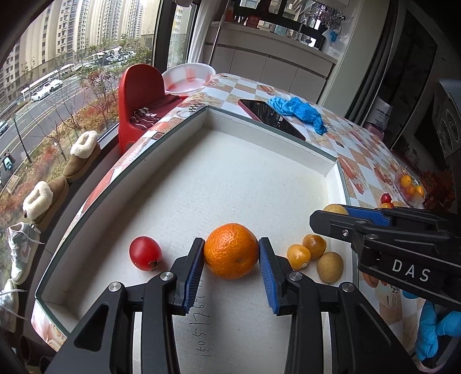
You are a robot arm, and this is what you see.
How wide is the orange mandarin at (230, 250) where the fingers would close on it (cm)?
3.5 centimetres
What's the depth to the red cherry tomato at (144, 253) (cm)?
9.9 centimetres
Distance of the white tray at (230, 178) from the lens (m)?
0.192 metres
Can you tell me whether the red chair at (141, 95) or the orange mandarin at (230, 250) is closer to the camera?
The orange mandarin
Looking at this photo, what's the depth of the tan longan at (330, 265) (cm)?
12.7 centimetres
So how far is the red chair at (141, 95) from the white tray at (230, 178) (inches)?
32.0 inches
